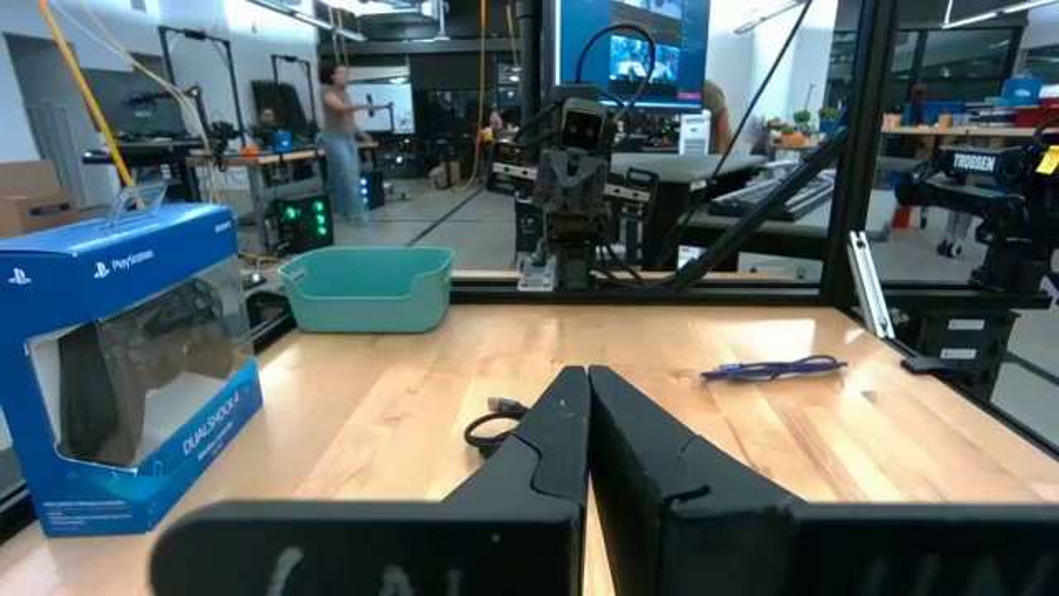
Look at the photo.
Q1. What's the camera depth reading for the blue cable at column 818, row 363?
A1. 538 mm

